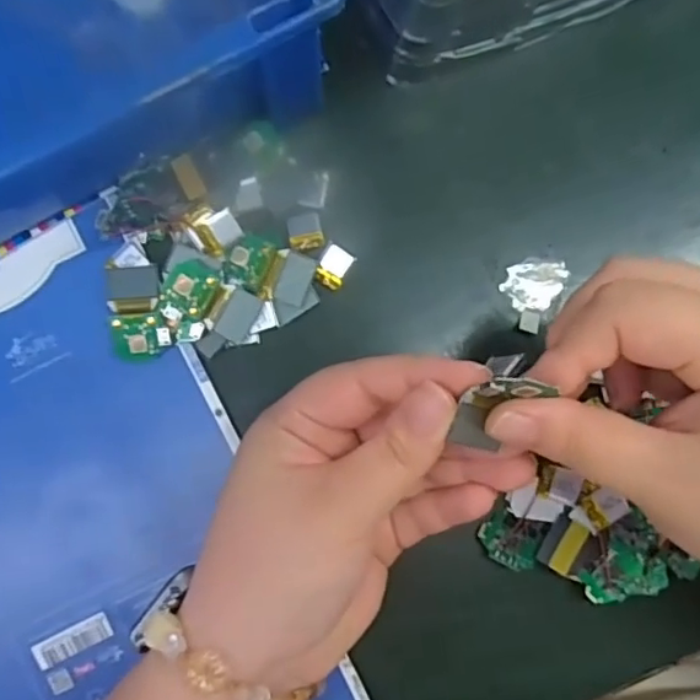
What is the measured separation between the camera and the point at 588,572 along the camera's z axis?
0.937ft

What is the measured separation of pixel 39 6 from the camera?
308 millimetres

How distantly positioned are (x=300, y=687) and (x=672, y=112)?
0.292 metres

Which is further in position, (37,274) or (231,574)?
(37,274)

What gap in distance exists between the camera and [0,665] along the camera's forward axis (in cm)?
28.7

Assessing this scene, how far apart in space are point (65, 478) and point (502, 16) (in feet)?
0.846

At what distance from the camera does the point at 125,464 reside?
0.293m

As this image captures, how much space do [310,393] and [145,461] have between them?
0.311 ft

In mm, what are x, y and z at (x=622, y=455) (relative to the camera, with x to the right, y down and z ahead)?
(79, 31, 203)

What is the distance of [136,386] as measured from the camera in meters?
0.295

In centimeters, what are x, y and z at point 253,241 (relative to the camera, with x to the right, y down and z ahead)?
(-4.0, -4.4, 30.1)

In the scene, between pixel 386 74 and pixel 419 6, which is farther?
pixel 386 74

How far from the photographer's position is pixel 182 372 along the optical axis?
29.6 cm

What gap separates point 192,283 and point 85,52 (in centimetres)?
10.7

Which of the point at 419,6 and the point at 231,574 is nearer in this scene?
the point at 231,574

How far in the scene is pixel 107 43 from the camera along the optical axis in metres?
0.303

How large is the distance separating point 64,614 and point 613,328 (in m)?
0.244

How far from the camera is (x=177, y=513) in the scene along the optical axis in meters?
0.290

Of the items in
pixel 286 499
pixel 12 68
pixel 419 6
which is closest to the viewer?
pixel 286 499

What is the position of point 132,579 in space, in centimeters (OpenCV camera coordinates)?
(-9.1, 9.7, 29.0)

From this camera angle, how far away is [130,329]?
29.1 cm

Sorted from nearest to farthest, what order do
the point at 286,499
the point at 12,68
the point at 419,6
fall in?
the point at 286,499 → the point at 419,6 → the point at 12,68
